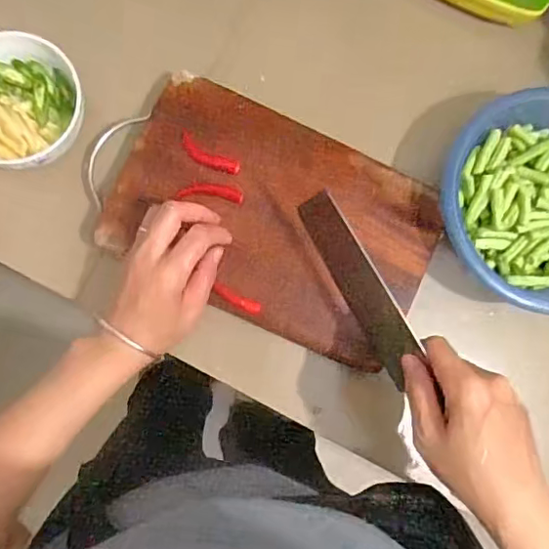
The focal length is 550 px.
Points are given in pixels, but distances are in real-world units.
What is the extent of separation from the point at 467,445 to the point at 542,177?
0.855 feet

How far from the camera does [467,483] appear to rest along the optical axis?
34.4cm

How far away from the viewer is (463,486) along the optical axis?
0.345 m

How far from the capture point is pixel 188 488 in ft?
1.221

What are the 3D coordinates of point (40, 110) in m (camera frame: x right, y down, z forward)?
(-0.199, -0.139, 0.473)

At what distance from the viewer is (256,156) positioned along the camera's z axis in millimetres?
489

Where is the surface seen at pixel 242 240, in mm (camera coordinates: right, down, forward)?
(-27, -29, 478)

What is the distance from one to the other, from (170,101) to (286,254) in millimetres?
166

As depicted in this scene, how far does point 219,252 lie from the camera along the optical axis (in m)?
0.448

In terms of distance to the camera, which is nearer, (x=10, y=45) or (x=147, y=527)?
(x=147, y=527)

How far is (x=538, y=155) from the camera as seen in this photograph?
0.493 meters

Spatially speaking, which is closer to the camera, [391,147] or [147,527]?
[147,527]

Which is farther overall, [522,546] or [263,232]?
[263,232]

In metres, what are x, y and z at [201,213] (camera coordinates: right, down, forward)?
(-0.057, -0.048, 0.437)

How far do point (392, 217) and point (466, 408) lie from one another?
201 millimetres

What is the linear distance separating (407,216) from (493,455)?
0.742 ft

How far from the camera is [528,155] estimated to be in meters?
0.494

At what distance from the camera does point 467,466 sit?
346 millimetres

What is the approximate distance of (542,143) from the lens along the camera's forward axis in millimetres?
496

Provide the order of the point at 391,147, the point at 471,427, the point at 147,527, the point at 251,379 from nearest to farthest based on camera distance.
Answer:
the point at 147,527
the point at 471,427
the point at 391,147
the point at 251,379

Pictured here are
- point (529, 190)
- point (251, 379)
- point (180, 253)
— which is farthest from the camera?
point (251, 379)

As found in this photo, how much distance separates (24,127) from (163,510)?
32.9cm
